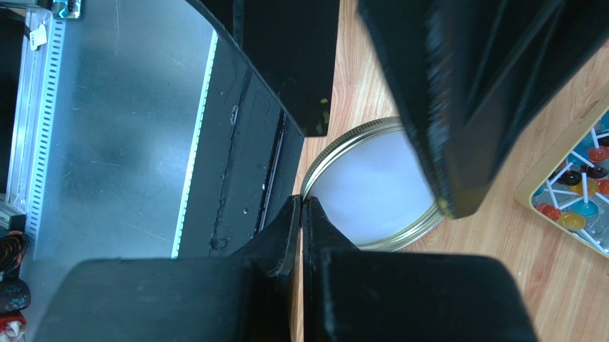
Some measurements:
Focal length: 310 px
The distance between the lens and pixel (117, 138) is 0.50 meters.
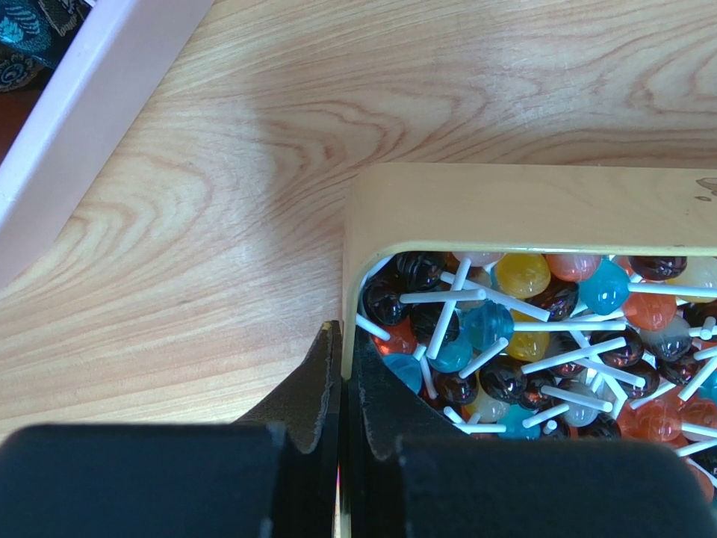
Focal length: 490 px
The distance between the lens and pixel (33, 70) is 0.12 meters.
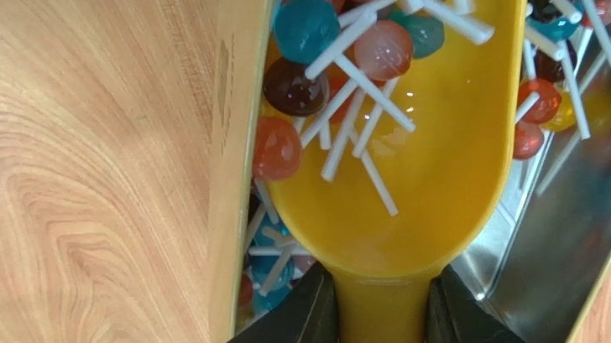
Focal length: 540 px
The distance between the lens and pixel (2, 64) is 0.17 meters.
